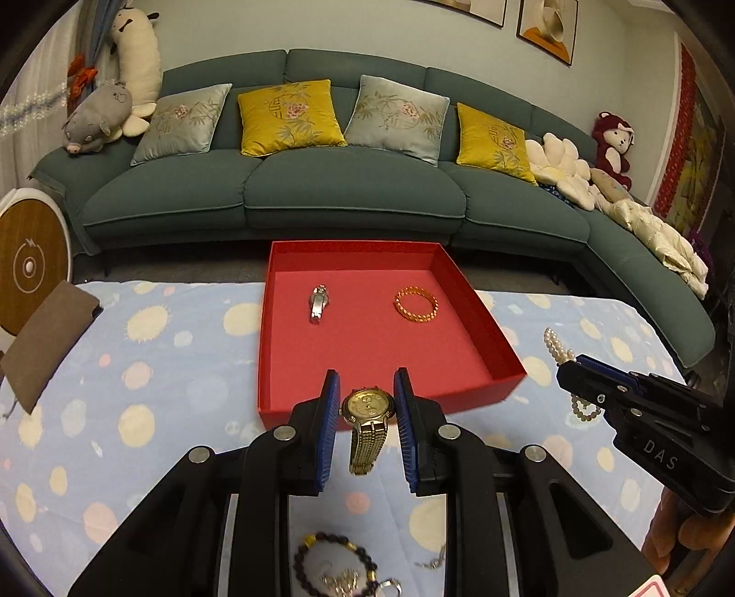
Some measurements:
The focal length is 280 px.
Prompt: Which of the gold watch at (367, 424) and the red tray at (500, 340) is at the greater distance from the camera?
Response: The red tray

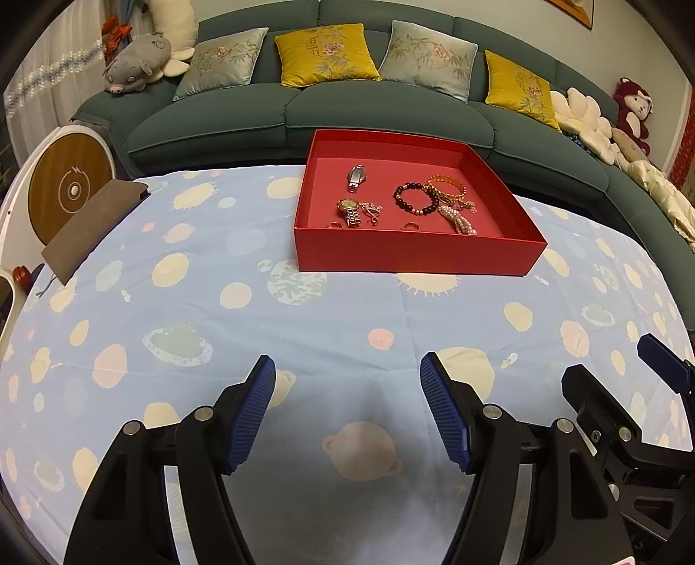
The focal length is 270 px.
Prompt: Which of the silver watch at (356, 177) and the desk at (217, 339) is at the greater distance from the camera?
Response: The silver watch

